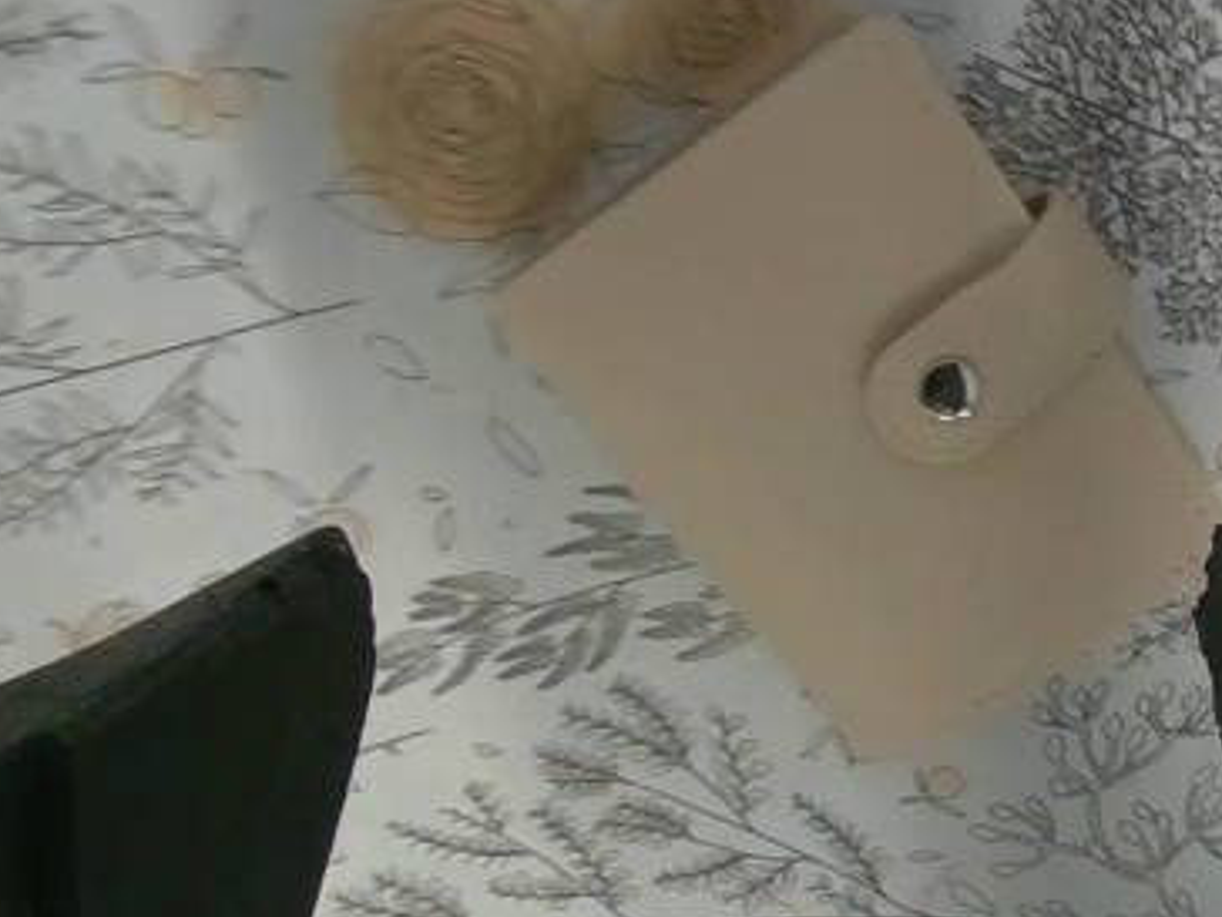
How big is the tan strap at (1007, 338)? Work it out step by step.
Real size ≈ 4.6 cm
Opposite edges: (890, 448), (1104, 249)
Size in pixels = sqrt((1104 - 890)^2 + (448 - 249)^2) = 292 px
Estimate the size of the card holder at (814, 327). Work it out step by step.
Real size ≈ 10.6 cm
Opposite edges: (689, 148), (1101, 644)
Size in pixels = sqrt((1101 - 689)^2 + (644 - 148)^2) = 645 px
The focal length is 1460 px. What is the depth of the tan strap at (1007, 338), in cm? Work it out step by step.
Depth = focal length * real size / size in pixels = 1460 * 4.6 / 292 = 23.0 cm
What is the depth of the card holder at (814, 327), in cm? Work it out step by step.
Depth = focal length * real size / size in pixels = 1460 * 10.6 / 645 = 24.0 cm
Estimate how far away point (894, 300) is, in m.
0.226
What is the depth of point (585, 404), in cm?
23.2
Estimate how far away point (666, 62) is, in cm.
23.1
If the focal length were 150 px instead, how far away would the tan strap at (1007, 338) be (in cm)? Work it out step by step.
Depth = focal length * real size / size in pixels = 150 * 4.6 / 292 = 2.4 cm
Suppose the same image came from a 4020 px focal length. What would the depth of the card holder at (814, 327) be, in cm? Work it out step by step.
Depth = focal length * real size / size in pixels = 4020 * 10.6 / 645 = 66.1 cm
